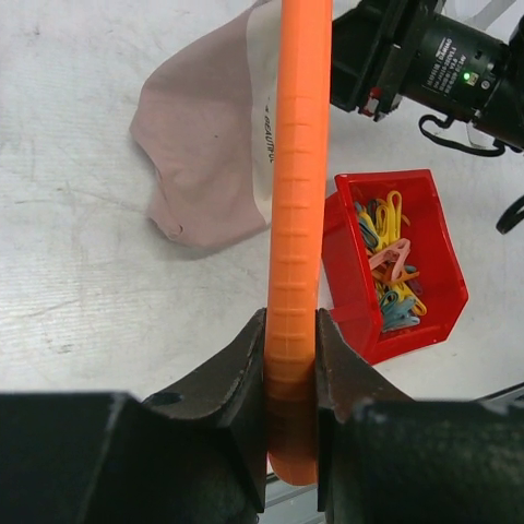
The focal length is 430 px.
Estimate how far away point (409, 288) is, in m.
0.465
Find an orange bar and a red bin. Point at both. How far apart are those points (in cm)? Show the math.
Orange bar: pixel (307, 19), depth ≈ 9.3 cm
Red bin: pixel (355, 311), depth ≈ 39.6 cm
Difference in the image plane ≈ 10.3 cm
Depth difference = 39.6 − 9.3 = 30.3 cm
Total distance = √(difference in the image plane² + depth difference²) = √(10.3² + 30.3²) = 32.0 cm
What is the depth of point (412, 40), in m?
0.268
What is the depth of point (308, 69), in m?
0.092
